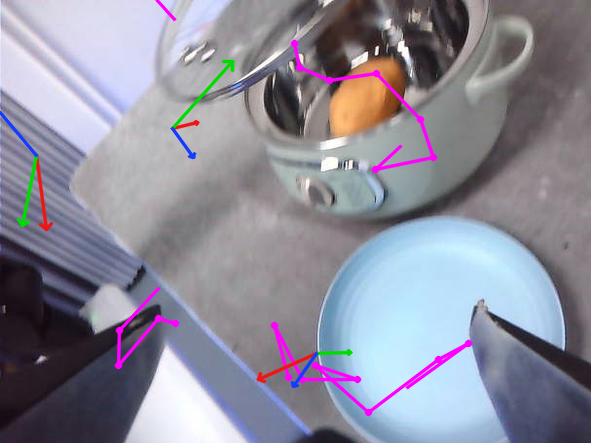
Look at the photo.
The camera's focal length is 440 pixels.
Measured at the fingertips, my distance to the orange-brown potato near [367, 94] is 33 centimetres.
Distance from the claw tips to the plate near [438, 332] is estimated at 27 centimetres.
